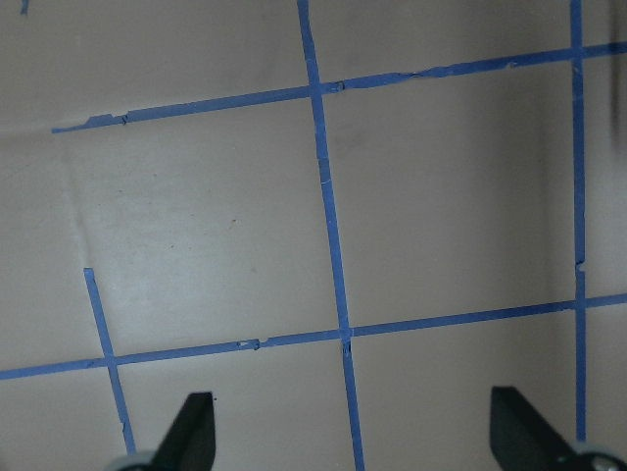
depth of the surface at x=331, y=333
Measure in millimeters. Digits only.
469

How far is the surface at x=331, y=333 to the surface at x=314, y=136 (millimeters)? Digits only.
198

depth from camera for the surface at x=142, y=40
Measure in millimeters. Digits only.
413

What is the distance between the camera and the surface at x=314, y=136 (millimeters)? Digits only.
429

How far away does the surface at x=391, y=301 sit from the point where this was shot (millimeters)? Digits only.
461

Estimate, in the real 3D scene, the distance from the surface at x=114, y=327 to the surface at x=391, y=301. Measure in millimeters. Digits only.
286

